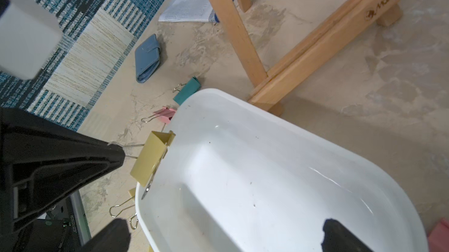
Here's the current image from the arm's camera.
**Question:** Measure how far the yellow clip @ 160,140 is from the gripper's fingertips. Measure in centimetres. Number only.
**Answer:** 10.2

